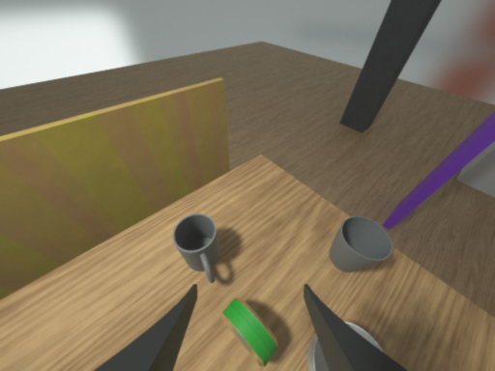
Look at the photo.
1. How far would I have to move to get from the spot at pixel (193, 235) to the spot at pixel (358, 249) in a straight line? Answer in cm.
33.8 cm
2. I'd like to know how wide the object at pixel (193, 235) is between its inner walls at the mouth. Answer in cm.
6.6 cm
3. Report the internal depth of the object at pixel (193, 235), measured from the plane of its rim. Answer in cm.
8.6 cm
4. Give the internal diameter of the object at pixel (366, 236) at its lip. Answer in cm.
7.8 cm
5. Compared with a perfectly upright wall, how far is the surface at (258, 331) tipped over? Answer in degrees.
73°
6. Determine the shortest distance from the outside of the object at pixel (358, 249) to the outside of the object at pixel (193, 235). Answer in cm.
21.4 cm
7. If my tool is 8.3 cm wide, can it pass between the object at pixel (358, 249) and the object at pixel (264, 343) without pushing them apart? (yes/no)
yes
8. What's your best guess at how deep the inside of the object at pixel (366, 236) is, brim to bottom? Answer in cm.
9.0 cm
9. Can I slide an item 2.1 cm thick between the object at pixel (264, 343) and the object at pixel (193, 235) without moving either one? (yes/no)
yes
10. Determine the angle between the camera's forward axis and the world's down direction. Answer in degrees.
42°
